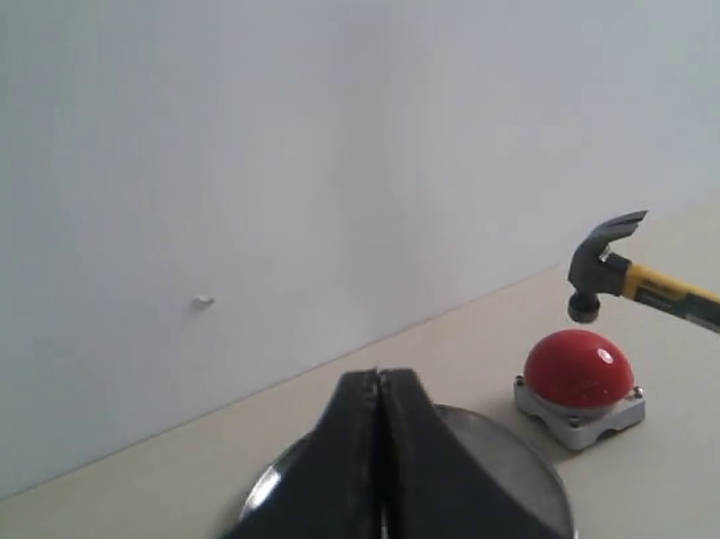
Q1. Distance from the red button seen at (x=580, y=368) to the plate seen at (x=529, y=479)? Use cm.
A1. ~10.0 cm

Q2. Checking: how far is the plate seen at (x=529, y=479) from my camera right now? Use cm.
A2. The plate seen at (x=529, y=479) sits about 52.5 cm away.

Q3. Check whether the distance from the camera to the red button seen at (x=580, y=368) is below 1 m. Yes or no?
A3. Yes

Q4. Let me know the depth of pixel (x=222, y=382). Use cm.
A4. Depth: 67.5 cm.

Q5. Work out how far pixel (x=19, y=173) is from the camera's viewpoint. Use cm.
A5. 52.1 cm or so.

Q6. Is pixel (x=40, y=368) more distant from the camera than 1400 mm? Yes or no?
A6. No

